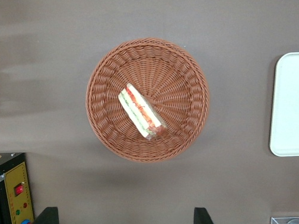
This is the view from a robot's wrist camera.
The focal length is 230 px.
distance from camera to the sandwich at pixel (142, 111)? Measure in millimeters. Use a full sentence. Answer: The estimated depth of the sandwich at pixel (142, 111) from the camera is 509 mm.
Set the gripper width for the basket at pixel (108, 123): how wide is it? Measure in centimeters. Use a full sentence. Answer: The width across the basket at pixel (108, 123) works out to 29 cm.
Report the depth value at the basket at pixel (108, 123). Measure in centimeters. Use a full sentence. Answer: Relative to the camera, the basket at pixel (108, 123) sits at a depth of 60 cm.
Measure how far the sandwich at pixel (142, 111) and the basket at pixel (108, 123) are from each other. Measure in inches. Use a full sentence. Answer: Measured point to point, the sandwich at pixel (142, 111) and the basket at pixel (108, 123) are 5 in apart.
